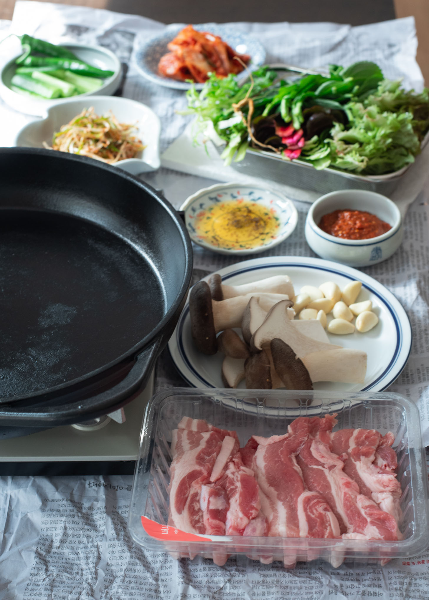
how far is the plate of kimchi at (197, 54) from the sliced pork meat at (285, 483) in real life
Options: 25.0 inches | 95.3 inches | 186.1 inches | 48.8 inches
25.0 inches
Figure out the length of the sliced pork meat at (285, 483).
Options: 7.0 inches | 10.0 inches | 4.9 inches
7.0 inches
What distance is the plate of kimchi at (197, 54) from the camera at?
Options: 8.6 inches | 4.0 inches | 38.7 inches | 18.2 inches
38.7 inches
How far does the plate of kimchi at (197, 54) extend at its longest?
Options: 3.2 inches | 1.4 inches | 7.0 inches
7.0 inches
